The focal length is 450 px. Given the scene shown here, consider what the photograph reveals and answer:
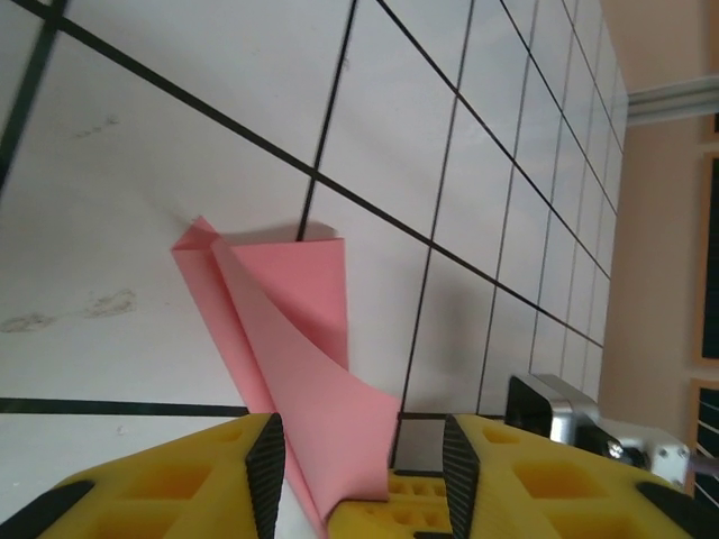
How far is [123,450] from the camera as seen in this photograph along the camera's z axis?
0.134m

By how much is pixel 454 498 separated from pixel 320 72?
0.169m

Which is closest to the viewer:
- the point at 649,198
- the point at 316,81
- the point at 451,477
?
the point at 451,477

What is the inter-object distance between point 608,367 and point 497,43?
0.540 metres

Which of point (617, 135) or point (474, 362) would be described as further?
point (617, 135)

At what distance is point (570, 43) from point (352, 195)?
387mm

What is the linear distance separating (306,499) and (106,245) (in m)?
0.134

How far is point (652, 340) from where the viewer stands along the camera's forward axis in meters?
0.645

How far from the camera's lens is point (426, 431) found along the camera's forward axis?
0.269 meters

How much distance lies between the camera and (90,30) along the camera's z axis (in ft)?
0.402

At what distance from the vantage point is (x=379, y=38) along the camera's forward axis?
8.61 inches

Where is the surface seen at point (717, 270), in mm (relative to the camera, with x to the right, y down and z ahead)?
(511, -3, 624)

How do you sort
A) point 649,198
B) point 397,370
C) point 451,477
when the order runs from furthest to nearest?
point 649,198 → point 397,370 → point 451,477

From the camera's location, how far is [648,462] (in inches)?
7.05

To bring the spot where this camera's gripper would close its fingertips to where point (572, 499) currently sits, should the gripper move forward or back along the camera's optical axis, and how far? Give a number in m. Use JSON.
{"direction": "back", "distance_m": 0.034}

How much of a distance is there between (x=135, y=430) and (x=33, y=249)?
0.201 feet

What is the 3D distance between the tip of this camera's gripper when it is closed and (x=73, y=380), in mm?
86

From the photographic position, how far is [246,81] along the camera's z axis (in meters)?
0.162

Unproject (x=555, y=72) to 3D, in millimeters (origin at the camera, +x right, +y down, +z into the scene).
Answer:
(191, -192, 424)

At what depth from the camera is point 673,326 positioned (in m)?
0.635

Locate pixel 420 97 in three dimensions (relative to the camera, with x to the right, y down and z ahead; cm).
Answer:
(3.6, -9.8, 24.9)

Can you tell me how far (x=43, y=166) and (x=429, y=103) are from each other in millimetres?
200

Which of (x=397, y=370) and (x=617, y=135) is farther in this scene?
(x=617, y=135)

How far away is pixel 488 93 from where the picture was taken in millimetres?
313

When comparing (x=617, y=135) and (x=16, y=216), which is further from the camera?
(x=617, y=135)

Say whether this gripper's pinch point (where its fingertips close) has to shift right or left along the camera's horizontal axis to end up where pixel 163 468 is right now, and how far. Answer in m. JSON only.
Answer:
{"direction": "left", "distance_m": 0.033}

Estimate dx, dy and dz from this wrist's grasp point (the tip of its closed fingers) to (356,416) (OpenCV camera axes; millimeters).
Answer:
(-2, 29, 101)
